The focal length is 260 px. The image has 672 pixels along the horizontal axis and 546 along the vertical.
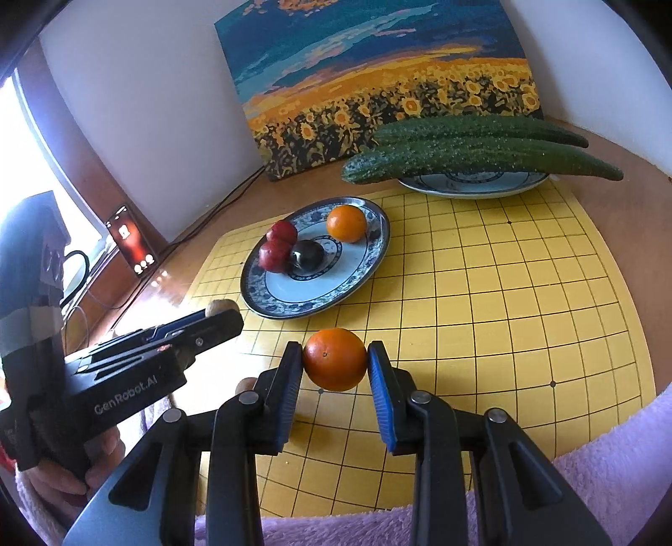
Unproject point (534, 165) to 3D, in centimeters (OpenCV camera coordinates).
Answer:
(16.1, -9.5, 14.9)

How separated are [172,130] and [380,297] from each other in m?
0.528

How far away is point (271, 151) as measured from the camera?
1.335 feet

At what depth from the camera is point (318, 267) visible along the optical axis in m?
0.224

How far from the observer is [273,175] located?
431 millimetres

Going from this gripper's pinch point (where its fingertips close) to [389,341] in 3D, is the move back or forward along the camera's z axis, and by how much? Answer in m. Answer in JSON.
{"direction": "forward", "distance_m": 0.030}

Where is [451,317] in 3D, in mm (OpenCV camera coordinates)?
(72, 22, 152)

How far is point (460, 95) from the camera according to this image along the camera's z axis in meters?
0.274

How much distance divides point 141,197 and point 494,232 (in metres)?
0.622

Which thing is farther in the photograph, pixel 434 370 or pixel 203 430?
pixel 434 370

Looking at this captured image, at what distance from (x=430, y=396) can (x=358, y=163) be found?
218 mm

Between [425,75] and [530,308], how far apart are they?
0.349m

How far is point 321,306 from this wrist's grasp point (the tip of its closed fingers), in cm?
5.4

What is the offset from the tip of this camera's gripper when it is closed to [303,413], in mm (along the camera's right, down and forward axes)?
(-23, 47, 19)

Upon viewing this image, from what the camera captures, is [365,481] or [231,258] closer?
[365,481]

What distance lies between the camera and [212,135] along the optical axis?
0.427m

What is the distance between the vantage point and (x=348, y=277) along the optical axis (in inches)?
7.97

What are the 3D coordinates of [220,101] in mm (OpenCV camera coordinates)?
(-238, -368, 390)

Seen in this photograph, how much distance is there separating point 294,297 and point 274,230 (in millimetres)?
75

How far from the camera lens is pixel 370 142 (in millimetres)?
357

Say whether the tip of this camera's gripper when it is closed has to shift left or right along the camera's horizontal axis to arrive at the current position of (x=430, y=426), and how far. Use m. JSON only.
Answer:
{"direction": "right", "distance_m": 0.026}

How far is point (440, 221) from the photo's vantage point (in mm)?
209

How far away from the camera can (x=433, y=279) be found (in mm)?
176

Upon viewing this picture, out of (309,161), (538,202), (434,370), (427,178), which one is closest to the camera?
(434,370)

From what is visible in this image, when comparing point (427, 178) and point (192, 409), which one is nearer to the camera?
point (192, 409)

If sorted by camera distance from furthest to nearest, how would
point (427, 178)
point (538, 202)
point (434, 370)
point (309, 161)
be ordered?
1. point (309, 161)
2. point (427, 178)
3. point (538, 202)
4. point (434, 370)

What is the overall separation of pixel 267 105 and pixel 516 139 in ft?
1.269
